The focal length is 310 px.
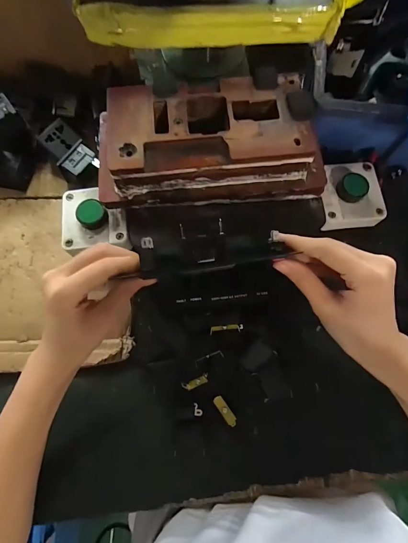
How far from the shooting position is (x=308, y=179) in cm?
29.4

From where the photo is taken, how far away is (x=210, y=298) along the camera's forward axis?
0.32 meters

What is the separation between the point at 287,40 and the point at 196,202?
0.15 metres

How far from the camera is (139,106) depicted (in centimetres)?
27.7

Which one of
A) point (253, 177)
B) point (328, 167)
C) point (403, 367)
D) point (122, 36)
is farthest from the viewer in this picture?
point (328, 167)

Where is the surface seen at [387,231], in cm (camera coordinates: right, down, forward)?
(22.0, -4.8, 36.7)

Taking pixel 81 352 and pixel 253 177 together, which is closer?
pixel 81 352

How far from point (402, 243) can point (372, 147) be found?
4.57 inches

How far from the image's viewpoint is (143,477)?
29.6 centimetres

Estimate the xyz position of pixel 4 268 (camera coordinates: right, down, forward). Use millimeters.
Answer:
(-227, -4, 349)

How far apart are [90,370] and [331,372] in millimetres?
247

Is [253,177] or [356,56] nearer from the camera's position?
[253,177]

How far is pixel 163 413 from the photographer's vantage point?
0.31 metres

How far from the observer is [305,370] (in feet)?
1.04

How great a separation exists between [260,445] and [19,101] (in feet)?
1.56

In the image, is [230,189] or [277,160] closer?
[277,160]

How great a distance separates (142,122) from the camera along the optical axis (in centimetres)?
27.2

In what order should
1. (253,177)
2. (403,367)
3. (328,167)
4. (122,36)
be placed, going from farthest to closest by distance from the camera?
1. (328,167)
2. (253,177)
3. (403,367)
4. (122,36)

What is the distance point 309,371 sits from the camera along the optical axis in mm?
317

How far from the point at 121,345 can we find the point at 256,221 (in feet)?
0.63

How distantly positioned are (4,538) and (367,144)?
51.2cm

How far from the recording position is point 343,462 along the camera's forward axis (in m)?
0.30

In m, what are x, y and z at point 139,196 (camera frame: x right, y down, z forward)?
(-0.061, -0.071, 0.290)
